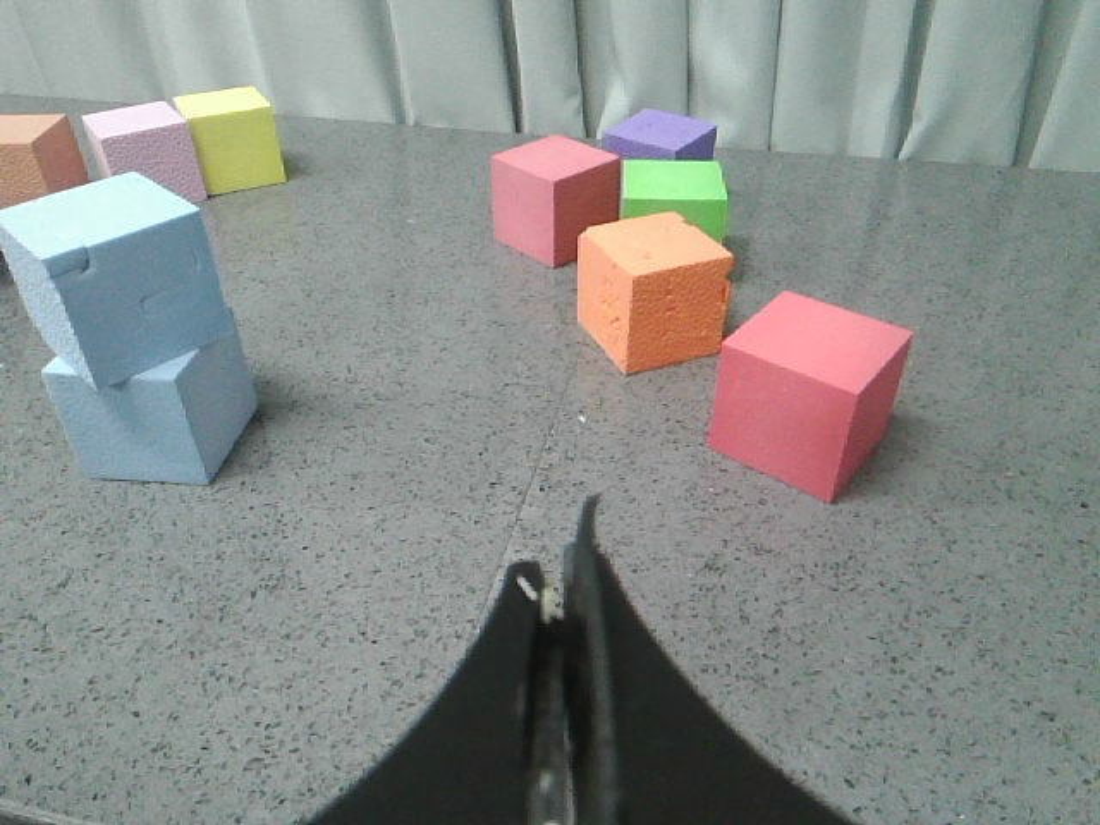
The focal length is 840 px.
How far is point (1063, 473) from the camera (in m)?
0.39
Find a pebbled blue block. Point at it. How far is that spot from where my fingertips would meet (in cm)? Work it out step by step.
Where the fingertips would meet: at (566, 624), depth: about 11.7 cm
Pebbled blue block: at (109, 256), depth: about 32.8 cm
Ahead = object depth - fingertip depth = 32.8 - 11.7 = 21.1 cm
Right of the fingertips: about -17.0 cm
Down from the fingertips: about -8.4 cm
Total distance = sqrt(ahead^2 + right^2 + down^2) = sqrt(21.1^2 + (-17.0)^2 + (-8.4)^2) = 28.4 cm
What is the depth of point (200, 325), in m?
0.37
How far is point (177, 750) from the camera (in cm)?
28.2
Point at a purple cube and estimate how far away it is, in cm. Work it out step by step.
Location: (662, 136)
Edges: (606, 131), (716, 137)
Apparent span = sqrt((716 - 606)^2 + (137 - 131)^2) = 110 px
True span: about 7.7 cm
Depth = focal length * true span / apparent span = 840 * 7.7 / 110 = 58.8 cm
